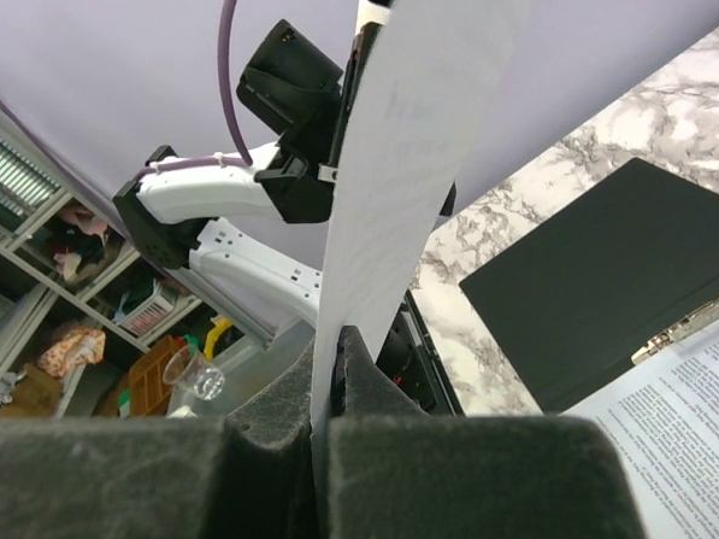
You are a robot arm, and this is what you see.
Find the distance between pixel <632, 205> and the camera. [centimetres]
Maybe 60.6cm.
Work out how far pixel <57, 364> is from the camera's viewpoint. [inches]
93.0in or so.
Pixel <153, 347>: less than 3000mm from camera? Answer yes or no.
yes
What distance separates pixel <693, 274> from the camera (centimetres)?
Somewhere near 49.5cm.
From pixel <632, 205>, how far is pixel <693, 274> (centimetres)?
Just about 14.2cm.
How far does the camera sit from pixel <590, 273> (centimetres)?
57.9cm or so.
